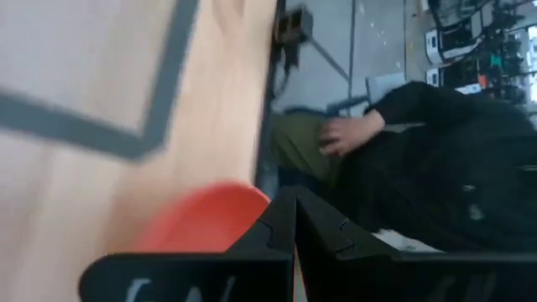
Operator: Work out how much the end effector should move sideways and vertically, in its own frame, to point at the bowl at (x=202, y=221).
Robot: 8.0 cm left, 10.5 cm down.
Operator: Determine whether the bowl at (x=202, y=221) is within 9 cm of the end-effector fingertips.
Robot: No.
